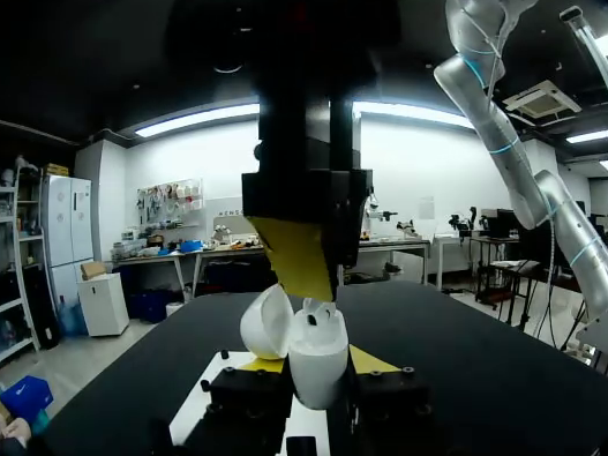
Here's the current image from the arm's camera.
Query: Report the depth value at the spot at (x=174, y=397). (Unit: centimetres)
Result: 21.1 centimetres
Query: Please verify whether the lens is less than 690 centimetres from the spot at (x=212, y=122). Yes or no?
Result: yes
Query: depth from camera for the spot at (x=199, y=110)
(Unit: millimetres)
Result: 2733 millimetres
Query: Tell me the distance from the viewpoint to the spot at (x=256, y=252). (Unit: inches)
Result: 98.2 inches
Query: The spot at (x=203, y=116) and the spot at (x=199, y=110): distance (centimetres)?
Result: 16.3 centimetres
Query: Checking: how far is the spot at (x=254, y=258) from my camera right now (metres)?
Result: 2.455 metres
